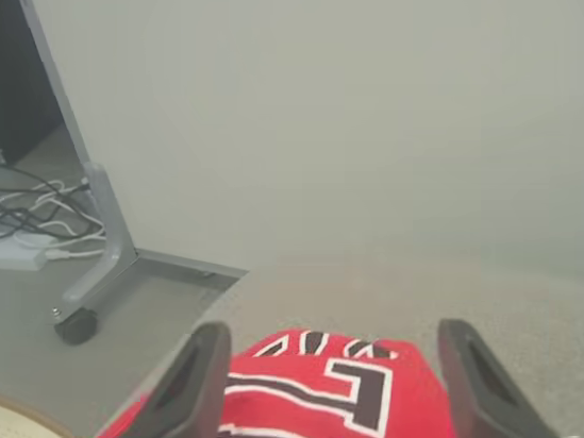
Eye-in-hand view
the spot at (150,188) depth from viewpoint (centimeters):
88.4
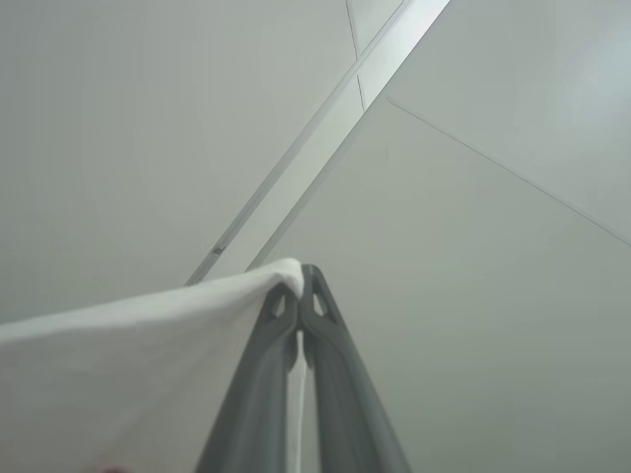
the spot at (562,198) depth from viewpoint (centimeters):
70.1
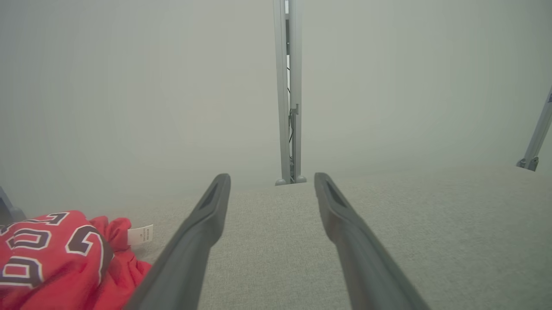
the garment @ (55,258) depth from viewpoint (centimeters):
17.5
